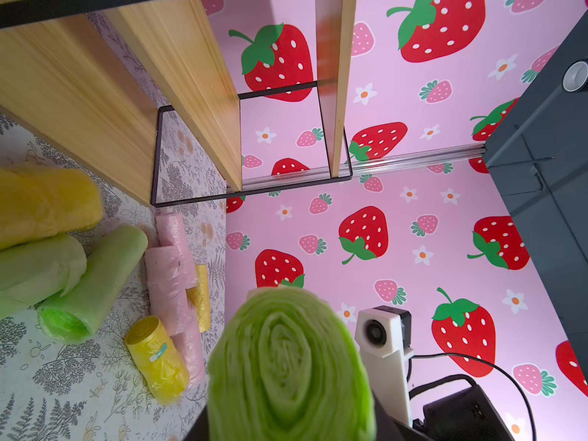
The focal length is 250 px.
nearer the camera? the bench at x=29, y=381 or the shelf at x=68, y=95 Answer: It's the bench.
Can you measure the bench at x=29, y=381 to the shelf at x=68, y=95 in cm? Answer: roughly 30.2 centimetres
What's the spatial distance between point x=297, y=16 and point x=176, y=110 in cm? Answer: Close to 38.2 centimetres.
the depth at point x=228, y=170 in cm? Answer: Its depth is about 37.1 centimetres.
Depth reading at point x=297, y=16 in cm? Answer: 49.3 centimetres, roughly.
